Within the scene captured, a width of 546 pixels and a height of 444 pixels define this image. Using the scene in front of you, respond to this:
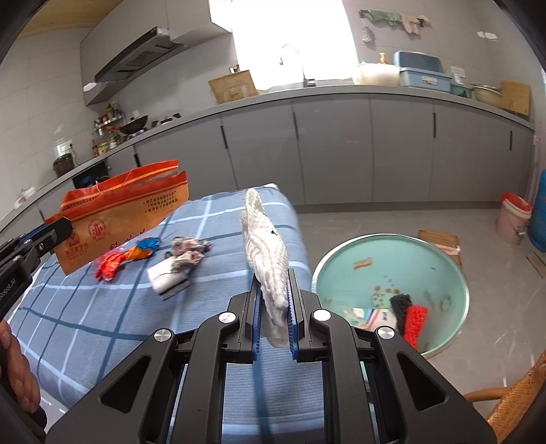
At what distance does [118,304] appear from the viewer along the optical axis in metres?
0.263

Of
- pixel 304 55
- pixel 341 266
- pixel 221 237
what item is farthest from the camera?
pixel 304 55

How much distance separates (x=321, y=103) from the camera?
949mm

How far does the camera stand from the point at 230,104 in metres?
1.046

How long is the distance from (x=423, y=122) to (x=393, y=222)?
62.4 centimetres

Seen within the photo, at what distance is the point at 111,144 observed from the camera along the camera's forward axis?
4.967 feet

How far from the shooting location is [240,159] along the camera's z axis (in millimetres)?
1228

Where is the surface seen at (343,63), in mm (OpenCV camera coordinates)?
(554, -1218, 1187)

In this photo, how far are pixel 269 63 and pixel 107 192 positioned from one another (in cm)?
169.9

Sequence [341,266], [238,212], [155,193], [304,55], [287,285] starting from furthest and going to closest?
[304,55], [238,212], [341,266], [155,193], [287,285]

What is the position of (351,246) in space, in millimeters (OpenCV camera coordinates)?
(126, 34, 307)

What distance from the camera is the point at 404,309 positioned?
291 mm

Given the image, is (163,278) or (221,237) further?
(221,237)

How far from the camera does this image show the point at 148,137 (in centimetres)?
125.6

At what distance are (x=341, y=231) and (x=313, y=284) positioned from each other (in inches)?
38.13

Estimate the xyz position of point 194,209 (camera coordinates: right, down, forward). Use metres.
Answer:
(-0.192, -0.037, 0.507)

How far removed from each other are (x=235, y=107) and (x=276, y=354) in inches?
46.91

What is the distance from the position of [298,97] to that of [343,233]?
30.78 inches

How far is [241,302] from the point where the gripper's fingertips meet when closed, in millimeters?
40

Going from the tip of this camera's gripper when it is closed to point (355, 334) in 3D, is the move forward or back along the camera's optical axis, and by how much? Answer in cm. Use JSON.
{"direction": "back", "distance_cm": 6.3}

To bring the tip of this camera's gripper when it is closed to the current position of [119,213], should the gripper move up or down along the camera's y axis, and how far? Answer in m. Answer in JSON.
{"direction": "up", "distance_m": 0.045}

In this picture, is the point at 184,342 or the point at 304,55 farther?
the point at 304,55

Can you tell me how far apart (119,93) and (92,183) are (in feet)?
3.740

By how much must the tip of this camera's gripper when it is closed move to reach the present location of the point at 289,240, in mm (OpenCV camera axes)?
(30, -9, 211)

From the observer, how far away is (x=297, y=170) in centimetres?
119.3

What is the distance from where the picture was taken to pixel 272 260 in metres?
0.109

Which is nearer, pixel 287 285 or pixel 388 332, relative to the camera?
pixel 388 332
